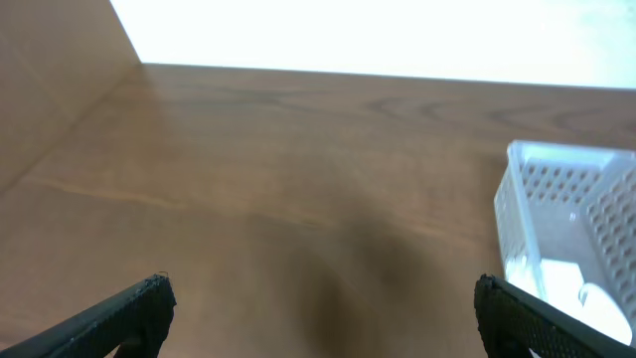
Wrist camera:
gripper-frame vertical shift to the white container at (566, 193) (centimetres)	11.0 down
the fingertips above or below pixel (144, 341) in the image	above
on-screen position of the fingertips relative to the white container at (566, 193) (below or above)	below
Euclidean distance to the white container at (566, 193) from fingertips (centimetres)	40.9
